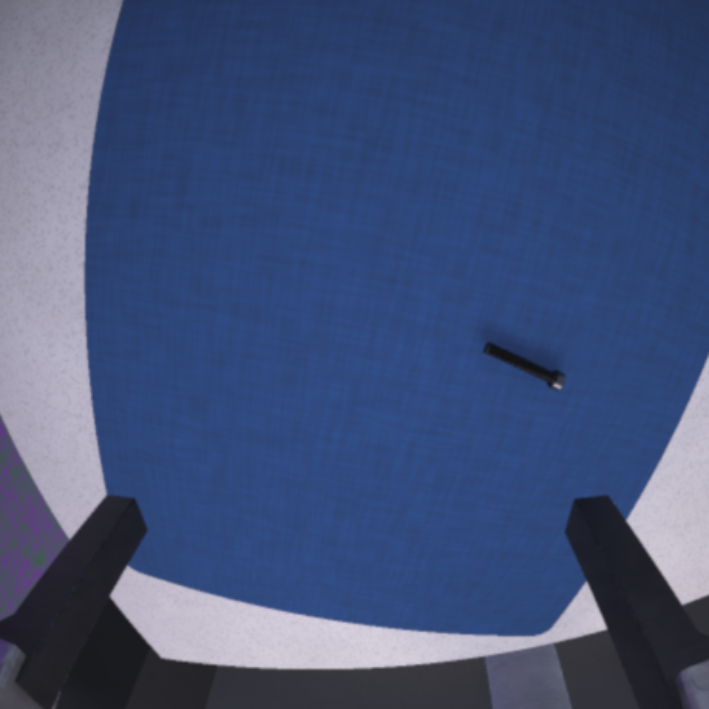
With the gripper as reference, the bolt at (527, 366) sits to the right.
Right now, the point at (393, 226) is 13.0 centimetres from the gripper tips.
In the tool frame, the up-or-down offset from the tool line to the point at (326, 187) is 7.5 centimetres up.
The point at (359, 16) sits 19.1 centimetres from the gripper's fingertips.
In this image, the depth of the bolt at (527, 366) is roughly 19.7 centimetres.
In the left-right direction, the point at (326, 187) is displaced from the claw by 1.6 centimetres left.
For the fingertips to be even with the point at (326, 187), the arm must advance 11.6 centimetres.
